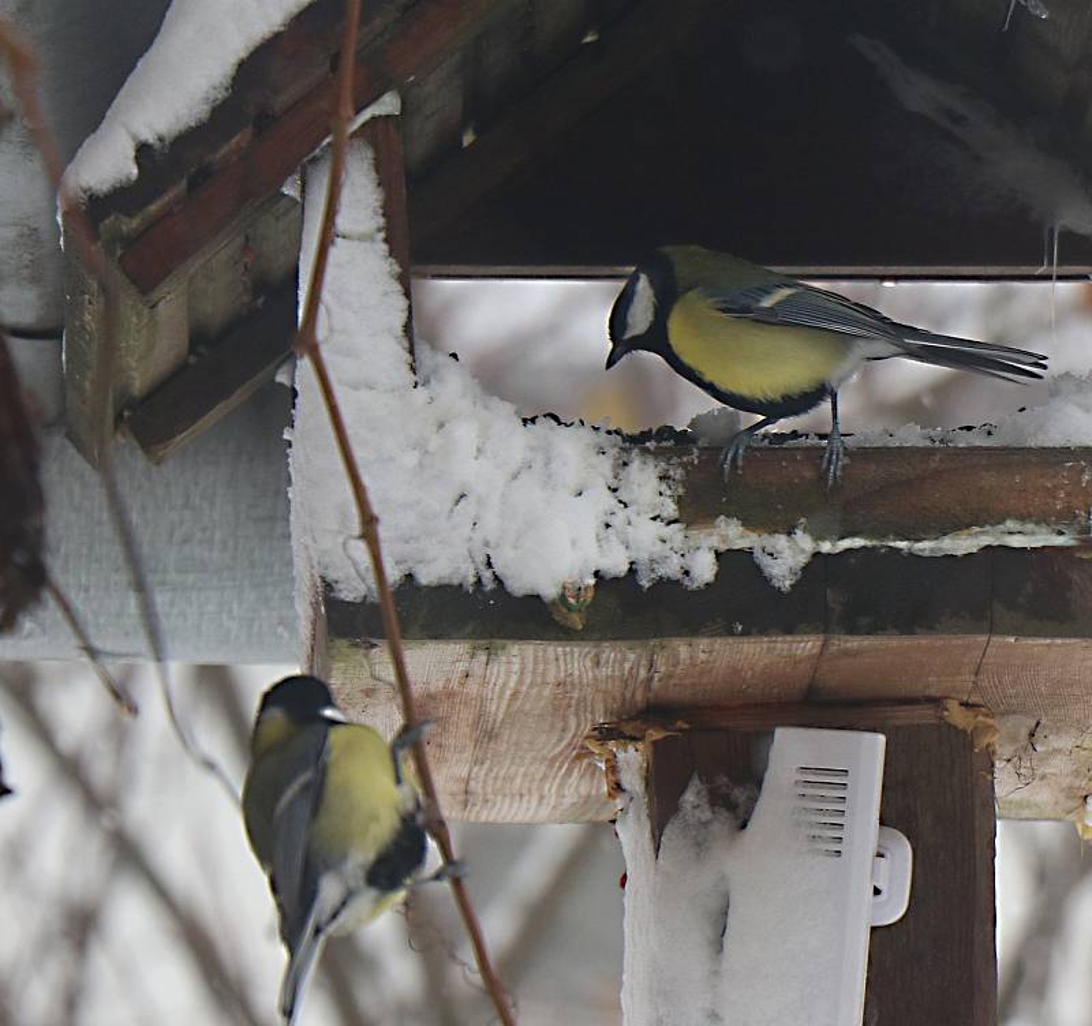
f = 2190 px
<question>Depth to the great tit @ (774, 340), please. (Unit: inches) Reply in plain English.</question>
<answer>The great tit @ (774, 340) sits 26.0 in from the camera.</answer>
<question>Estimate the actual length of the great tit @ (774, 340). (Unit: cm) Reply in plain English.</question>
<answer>The longest side of the great tit @ (774, 340) is approximately 13.2 cm.</answer>
